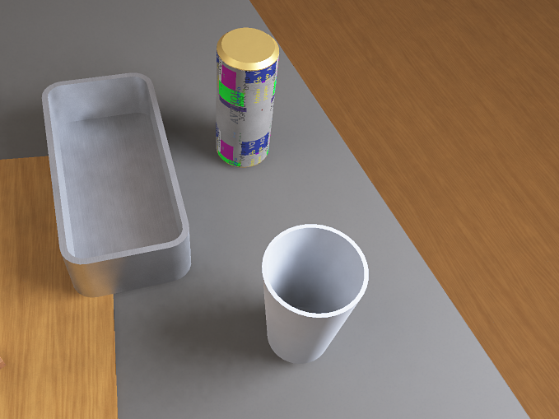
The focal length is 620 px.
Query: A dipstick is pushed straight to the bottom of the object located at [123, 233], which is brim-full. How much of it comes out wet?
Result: 5cm
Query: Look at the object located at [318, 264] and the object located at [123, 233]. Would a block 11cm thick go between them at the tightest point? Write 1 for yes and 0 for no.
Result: 0
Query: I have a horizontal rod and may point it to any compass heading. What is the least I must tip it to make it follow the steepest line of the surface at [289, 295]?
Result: 84 deg
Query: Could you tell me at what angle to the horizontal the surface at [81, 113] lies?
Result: 90 deg
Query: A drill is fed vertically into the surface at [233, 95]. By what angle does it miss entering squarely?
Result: 90 deg
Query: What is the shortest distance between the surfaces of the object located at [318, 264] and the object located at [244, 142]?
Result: 14cm
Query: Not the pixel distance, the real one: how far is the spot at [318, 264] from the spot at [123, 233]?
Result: 18cm
